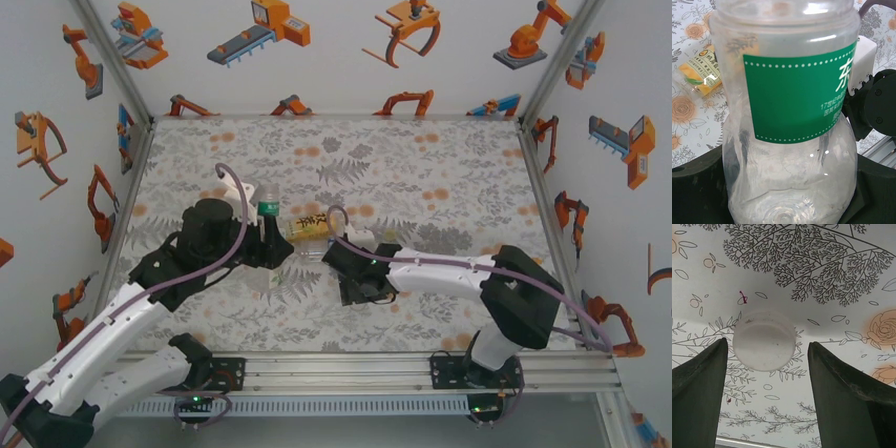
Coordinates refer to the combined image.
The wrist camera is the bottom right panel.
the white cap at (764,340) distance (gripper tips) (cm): 0.3
